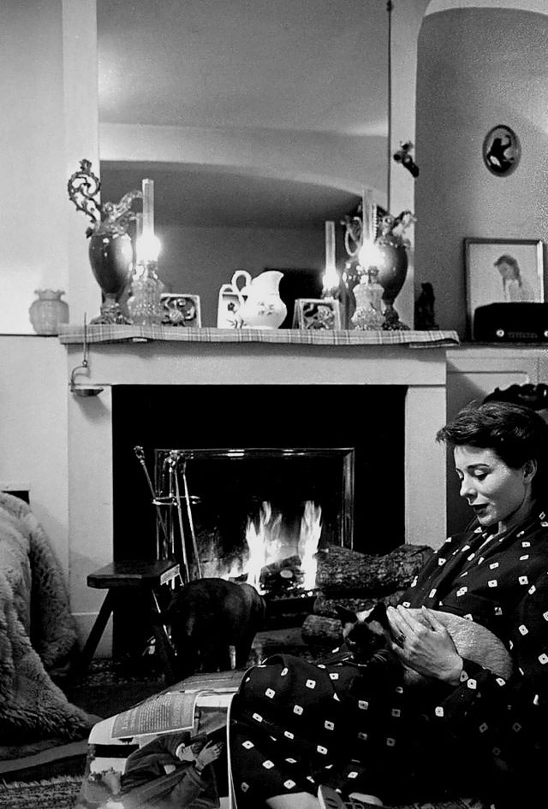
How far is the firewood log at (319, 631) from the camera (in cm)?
346.5
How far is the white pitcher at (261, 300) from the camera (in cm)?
375.6
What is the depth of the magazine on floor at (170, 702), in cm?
176.4
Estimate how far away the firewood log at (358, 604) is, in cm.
352.0
